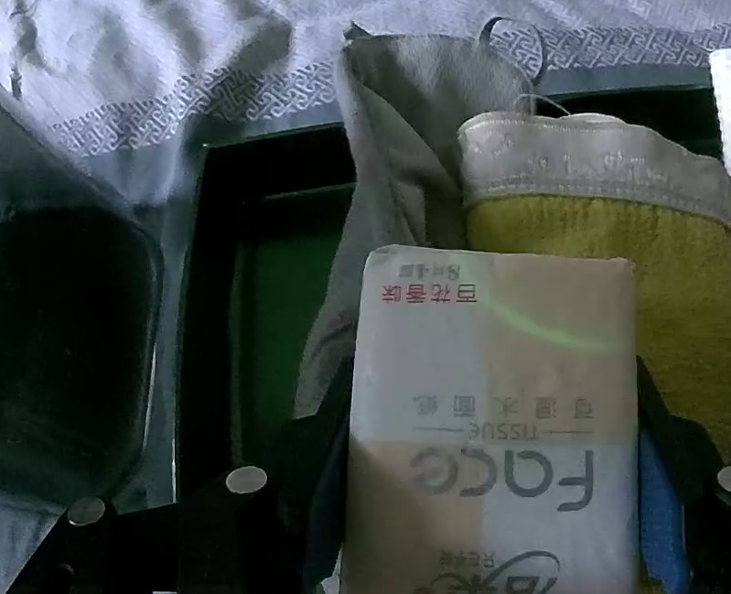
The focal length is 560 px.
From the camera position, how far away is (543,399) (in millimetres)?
89

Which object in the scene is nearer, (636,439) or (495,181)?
(636,439)

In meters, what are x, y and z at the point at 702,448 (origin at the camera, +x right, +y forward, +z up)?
(0.052, 0.077, -0.026)

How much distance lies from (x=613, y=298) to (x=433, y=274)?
0.03 m

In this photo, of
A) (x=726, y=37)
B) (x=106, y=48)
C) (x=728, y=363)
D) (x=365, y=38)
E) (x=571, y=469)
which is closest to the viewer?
(x=571, y=469)

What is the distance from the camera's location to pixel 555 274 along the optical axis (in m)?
0.10

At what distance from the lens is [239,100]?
239 millimetres

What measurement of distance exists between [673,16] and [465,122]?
0.17 meters

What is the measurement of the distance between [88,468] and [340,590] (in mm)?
119

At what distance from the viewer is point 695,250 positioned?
139 mm

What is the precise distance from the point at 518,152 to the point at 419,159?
28 mm

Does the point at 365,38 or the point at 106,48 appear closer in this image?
the point at 365,38

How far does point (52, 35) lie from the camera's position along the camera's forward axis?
11.74 inches

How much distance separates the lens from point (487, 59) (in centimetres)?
17.6

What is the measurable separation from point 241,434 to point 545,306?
116mm

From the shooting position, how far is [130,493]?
17.2 cm

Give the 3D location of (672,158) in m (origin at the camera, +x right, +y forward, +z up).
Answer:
(0.089, 0.145, 0.040)

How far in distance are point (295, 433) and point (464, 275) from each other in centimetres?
4.0

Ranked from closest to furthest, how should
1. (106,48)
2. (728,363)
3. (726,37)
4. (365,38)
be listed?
(728,363)
(365,38)
(726,37)
(106,48)

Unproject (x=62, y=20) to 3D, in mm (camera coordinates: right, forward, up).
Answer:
(-210, 305, 169)

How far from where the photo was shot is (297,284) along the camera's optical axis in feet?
0.64

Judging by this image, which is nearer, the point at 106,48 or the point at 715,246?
the point at 715,246

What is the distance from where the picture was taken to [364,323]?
100mm
